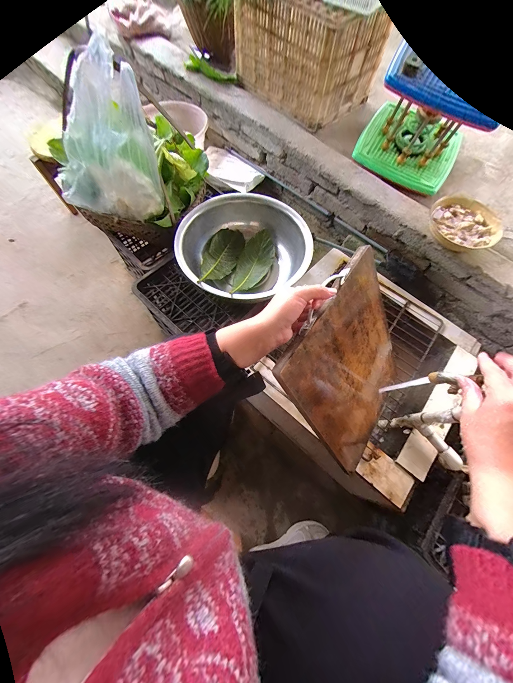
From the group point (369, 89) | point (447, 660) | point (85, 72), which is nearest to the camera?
point (447, 660)

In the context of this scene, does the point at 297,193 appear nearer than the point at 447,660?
No

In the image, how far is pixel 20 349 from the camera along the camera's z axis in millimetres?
893

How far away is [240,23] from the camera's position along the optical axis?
79.9 centimetres

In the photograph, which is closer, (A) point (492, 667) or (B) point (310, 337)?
(A) point (492, 667)

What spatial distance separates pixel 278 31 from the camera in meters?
0.751

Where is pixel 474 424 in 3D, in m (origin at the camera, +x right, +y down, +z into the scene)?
(0.253, 0.097, 0.277)

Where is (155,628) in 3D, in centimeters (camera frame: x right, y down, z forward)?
(-7.0, 20.0, 16.6)

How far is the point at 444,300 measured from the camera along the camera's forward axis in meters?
0.828

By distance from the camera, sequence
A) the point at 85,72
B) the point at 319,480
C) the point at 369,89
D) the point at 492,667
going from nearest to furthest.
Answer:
the point at 492,667, the point at 85,72, the point at 319,480, the point at 369,89

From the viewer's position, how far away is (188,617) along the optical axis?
0.599 ft

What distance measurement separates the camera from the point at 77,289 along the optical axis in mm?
954

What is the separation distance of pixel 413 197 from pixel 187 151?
0.721m

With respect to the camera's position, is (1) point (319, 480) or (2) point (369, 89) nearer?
(1) point (319, 480)

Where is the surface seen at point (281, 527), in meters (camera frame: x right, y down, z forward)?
(0.079, 0.580, 0.746)

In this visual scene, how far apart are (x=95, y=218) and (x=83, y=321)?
0.429 m

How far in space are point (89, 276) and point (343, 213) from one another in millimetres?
1004

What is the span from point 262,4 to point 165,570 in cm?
130.3

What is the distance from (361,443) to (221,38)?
1367 millimetres

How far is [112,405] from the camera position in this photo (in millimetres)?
268

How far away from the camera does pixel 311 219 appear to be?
0.964 metres

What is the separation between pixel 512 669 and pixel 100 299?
1.188m

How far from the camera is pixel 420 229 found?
0.721 m
